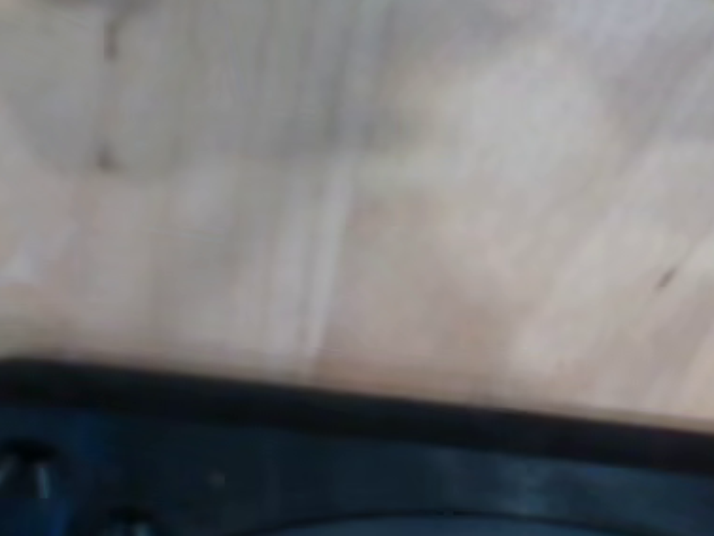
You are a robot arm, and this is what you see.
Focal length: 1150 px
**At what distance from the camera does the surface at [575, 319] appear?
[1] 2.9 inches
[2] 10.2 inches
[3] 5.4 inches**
3

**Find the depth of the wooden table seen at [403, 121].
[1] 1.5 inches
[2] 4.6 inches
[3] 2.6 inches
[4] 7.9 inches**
2

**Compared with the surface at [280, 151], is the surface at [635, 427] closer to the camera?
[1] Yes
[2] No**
2

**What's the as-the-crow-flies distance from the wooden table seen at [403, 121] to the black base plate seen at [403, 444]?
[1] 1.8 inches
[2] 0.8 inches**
1

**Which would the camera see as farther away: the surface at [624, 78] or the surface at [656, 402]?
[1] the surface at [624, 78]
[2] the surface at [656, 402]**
2

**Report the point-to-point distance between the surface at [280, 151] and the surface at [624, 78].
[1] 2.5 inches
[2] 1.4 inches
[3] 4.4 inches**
2

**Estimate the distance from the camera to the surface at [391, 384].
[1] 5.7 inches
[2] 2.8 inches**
1

